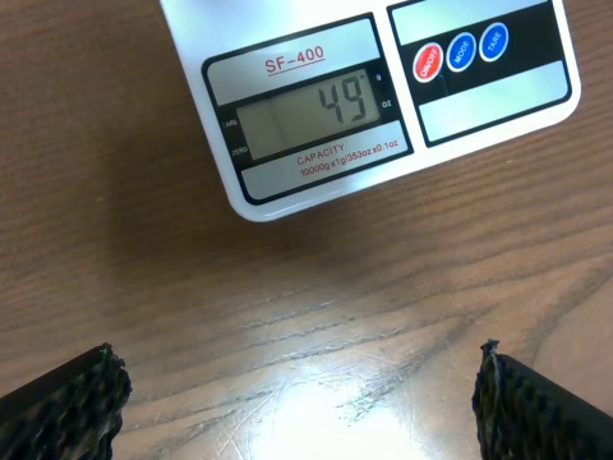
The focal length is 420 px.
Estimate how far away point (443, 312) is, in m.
0.175
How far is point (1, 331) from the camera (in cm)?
15.5
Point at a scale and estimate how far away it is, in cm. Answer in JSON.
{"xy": [350, 91], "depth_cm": 15.4}
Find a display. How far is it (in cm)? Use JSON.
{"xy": [322, 109], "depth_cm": 15.3}
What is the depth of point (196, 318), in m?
0.163
